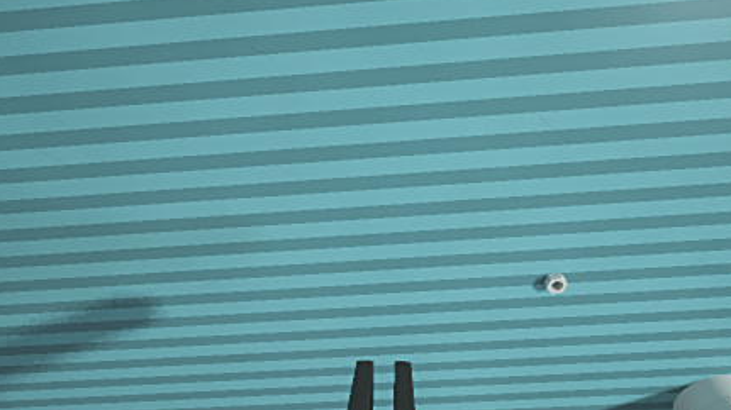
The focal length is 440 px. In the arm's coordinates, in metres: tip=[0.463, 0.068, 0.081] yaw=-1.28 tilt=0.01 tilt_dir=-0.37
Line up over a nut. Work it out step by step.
Nut: pixel (555, 287)
Going straight down, the gripper lands at: (391, 217)
Error right in the image ≈ 0.090 m
Error up in the image ≈ -0.041 m
Image right, in the arm's axes = (cos(yaw), sin(yaw)) = (cos(-1.28), sin(-1.28)) = (0.287, -0.958)
Image up, in the arm's axes = (-sin(yaw), cos(yaw)) = (0.958, 0.287)
Move = error right · image right + error up · image up = 0.090 · (0.287, -0.958) + (-0.041) · (0.958, 0.287) = (-0.013, -0.098) m
New position = tip + move = (0.463, 0.068) + (-0.013, -0.098) = (0.450, -0.030) m
Length of the move = √((-0.013)² + (-0.098)²) = 0.099 m
Lined up before moving (within 0.02 m)? 0.099 ≥ 0.02, so no
